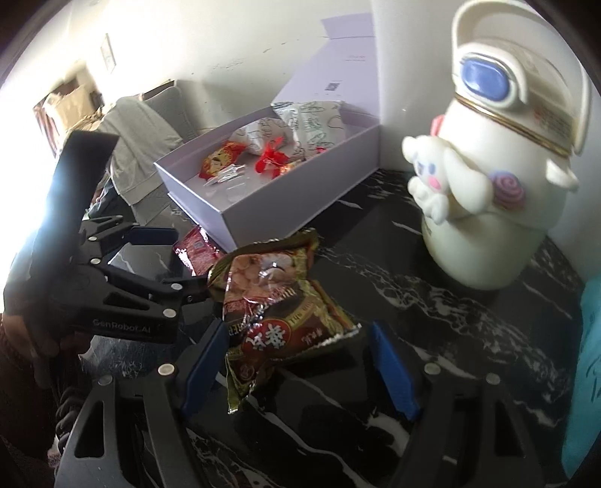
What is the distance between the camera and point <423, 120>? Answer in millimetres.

186 mm.

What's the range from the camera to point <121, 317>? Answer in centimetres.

9.1 cm.

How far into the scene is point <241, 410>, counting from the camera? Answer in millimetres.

115 mm.

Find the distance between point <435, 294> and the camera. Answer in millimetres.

142 mm.

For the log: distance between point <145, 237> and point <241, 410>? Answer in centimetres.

17.4 cm.

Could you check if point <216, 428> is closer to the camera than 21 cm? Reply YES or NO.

YES.

